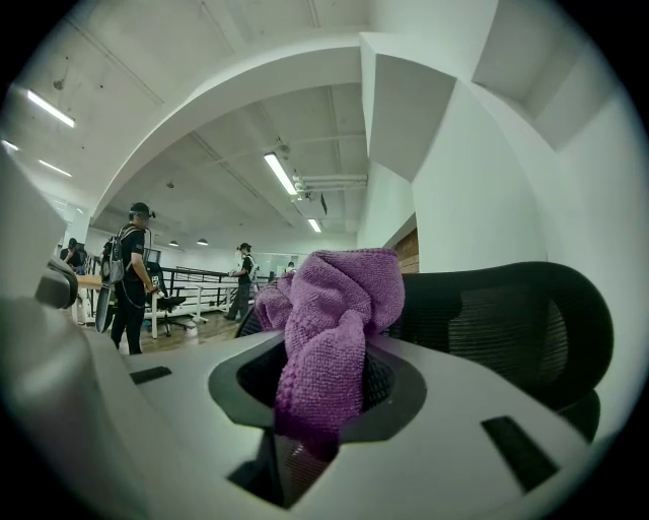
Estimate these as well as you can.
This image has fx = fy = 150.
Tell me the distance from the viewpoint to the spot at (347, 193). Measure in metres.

3.21

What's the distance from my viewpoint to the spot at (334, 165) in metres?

2.56

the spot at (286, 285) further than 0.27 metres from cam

No

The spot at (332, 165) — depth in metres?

2.56

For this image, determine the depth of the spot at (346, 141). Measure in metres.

1.95

